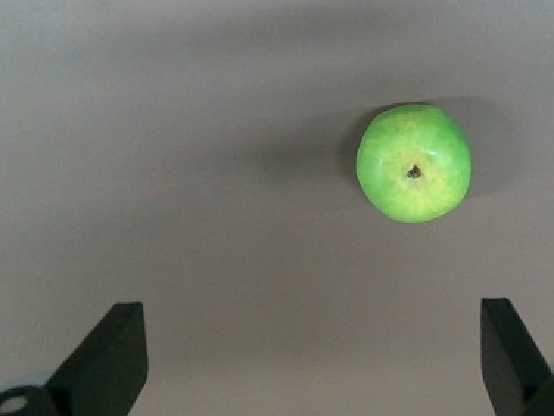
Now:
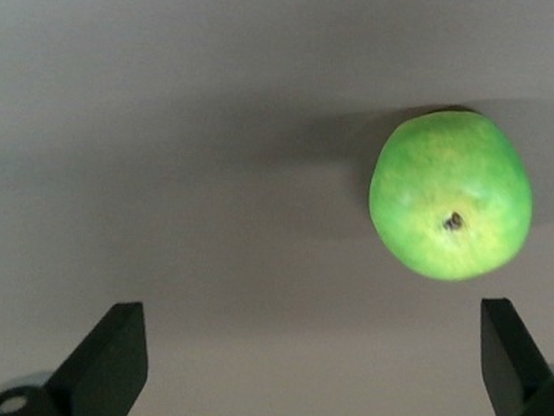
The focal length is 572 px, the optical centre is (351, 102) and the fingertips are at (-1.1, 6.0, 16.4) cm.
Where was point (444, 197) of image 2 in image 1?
[407, 153]
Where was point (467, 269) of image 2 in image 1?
[425, 207]
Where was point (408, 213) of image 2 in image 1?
[383, 166]
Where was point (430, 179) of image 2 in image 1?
[397, 141]
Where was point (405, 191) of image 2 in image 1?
[380, 150]
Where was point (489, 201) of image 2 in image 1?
[438, 155]
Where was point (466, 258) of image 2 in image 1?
[424, 199]
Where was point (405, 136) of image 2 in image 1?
[381, 118]
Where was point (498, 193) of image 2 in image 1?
[444, 150]
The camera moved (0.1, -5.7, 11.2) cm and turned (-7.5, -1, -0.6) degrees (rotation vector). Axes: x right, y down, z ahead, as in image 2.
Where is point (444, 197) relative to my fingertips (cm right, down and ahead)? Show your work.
In image 1: (407, 153)
Lens distortion: small
With the camera's turn undone = (407, 153) rotated by (7.5, 1, 0.6) degrees = (417, 79)
Parallax in y = 79 - 197 = -118 px
Pixels from centre = 79 - 102 = -23 px
Depth = (focal length * move down - pixels from centre * move ahead) / parallax = (572 * (-5.7) - (-23) * 11.2) / (-118) = (-3260.4 - (-257.6)) / (-118) = -3002.8 / (-118) = 25.4 cm
Right of the camera = (x - centre x) * depth / focal length = (444 - 351) * 25.4 / 572 = 4.1 cm
Down from the camera = (y - centre y) * depth / focal length = (197 - 102) * 25.4 / 572 = 4.2 cm
Offset = (right, down, depth) - fingertips = (4.1, 4.2, 25.4) - (-1.1, 6.0, 16.4) = (5.2, -1.8, 9.0) cm
Is that point where the fingertips would close? no
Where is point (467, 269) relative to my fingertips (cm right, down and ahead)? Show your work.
In image 1: (425, 207)
Lens distortion: small
With the camera's turn undone = (425, 207) rotated by (7.5, 1, 0.6) degrees = (433, 132)
Parallax in y = 132 - 269 = -137 px
Pixels from centre = 132 - 102 = 30 px
Depth = (focal length * move down - pixels from centre * move ahead) / parallax = (572 * (-5.7) - 30 * 11.2) / (-137) = (-3260.4 - 336) / (-137) = -3596.4 / (-137) = 26.3 cm
Right of the camera = (x - centre x) * depth / focal length = (467 - 351) * 26.3 / 572 = 5.3 cm
Down from the camera = (y - centre y) * depth / focal length = (269 - 102) * 26.3 / 572 = 7.7 cm
Offset = (right, down, depth) - fingertips = (5.3, 7.7, 26.3) - (-1.1, 6.0, 16.4) = (6.4, 1.7, 9.9) cm
Is that point where the fingertips would close? no
